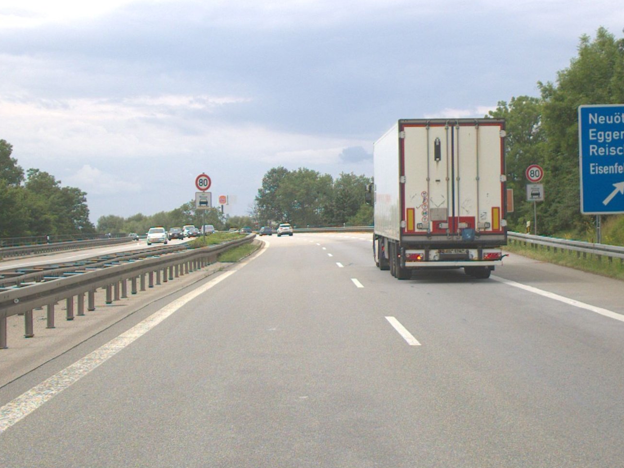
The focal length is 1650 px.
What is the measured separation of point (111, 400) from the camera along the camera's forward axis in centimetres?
1399

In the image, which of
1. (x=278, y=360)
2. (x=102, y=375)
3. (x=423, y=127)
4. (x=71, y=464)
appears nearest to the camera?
(x=71, y=464)

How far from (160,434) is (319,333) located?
417 inches

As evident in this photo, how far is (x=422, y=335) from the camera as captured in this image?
22167 millimetres

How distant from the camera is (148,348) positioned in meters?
19.5

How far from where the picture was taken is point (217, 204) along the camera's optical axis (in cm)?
7210

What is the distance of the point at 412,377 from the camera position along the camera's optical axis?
1620cm

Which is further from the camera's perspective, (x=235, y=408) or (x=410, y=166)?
(x=410, y=166)

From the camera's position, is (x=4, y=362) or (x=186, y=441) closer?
(x=186, y=441)

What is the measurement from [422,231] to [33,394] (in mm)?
24680

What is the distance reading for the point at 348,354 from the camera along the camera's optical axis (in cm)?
1887

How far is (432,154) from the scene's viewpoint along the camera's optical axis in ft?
127

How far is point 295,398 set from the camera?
1426cm

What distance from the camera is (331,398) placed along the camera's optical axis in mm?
14233

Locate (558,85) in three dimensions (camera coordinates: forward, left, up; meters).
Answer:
(78.73, -11.72, 7.01)

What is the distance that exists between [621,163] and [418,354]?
40.7m

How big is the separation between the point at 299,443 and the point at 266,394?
3139 millimetres

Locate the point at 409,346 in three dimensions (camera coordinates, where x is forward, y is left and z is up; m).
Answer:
(20.24, -1.20, -1.37)

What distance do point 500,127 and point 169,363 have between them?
73.0ft

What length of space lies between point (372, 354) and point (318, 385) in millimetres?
3626

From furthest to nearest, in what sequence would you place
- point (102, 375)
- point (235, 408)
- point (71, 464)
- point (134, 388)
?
point (102, 375), point (134, 388), point (235, 408), point (71, 464)

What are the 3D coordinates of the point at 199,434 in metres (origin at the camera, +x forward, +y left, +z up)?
(11.89, 0.81, -1.43)

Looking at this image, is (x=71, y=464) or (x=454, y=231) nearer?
(x=71, y=464)
